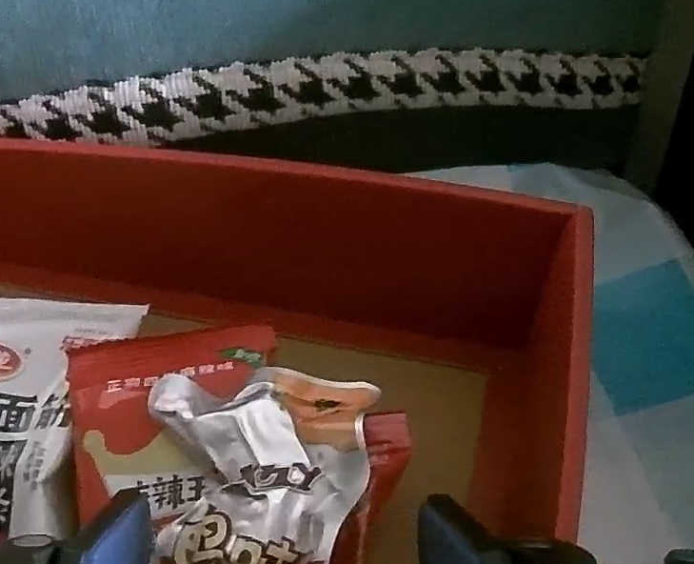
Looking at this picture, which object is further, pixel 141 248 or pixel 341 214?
pixel 141 248

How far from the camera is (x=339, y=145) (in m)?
0.26

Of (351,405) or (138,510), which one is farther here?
(351,405)

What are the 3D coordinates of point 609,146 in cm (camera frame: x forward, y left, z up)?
(29.6, -11.6, 6.1)

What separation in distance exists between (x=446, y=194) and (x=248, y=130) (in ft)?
0.27

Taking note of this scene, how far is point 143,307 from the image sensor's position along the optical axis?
0.744ft

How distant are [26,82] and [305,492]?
0.17m

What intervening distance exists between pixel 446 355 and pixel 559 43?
0.13 metres

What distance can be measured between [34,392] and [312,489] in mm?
98

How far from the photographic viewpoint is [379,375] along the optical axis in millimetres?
235

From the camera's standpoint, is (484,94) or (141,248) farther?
(484,94)

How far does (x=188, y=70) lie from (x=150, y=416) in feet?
0.38

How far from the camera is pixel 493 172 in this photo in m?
0.28

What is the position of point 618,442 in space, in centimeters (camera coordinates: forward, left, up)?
(21.8, -9.0, -5.1)

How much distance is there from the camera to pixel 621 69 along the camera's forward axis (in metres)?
0.27

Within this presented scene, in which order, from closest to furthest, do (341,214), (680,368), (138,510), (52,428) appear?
(138,510) → (52,428) → (341,214) → (680,368)

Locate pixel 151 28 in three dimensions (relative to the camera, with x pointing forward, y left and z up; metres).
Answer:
(0.221, 0.063, 0.086)

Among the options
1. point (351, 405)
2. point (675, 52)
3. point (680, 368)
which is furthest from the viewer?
point (675, 52)

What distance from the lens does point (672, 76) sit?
0.27m

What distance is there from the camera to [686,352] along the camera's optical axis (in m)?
0.24

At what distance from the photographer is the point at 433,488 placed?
0.21 meters

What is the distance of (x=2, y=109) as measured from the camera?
0.747 ft

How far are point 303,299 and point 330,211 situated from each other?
0.133ft
